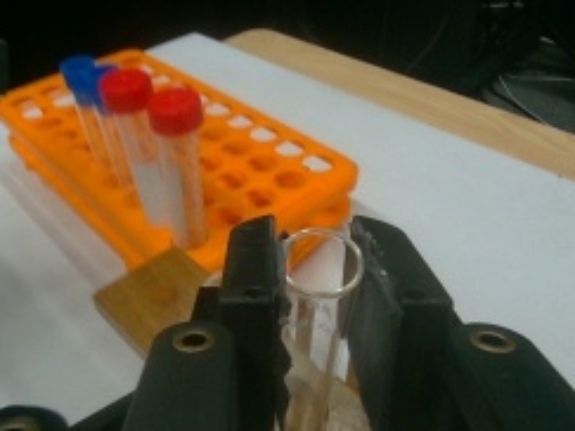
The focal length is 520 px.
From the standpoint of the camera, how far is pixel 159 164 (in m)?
0.21

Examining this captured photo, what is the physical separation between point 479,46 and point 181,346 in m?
1.71

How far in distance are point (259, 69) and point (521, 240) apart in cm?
28.9

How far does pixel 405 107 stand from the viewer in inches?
18.46

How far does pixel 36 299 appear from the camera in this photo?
0.28m

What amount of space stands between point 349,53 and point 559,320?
4.554ft

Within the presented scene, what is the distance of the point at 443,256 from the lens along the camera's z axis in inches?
11.85

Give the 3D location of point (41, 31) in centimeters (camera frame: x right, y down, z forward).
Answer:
(-48.3, -36.0, 99.2)

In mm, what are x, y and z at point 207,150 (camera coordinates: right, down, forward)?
(-48, -38, 303)

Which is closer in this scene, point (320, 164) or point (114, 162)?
point (114, 162)

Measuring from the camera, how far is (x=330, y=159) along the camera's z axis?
292 mm

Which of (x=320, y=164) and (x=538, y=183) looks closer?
(x=320, y=164)

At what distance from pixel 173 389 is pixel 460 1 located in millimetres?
1529

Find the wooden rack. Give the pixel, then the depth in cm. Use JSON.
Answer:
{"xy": [152, 292], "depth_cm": 16.9}

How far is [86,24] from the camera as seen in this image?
107.6 cm

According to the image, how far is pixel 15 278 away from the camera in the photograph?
0.947 feet

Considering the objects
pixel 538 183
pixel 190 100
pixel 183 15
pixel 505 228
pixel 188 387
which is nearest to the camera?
pixel 188 387

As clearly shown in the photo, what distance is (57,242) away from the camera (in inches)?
12.29
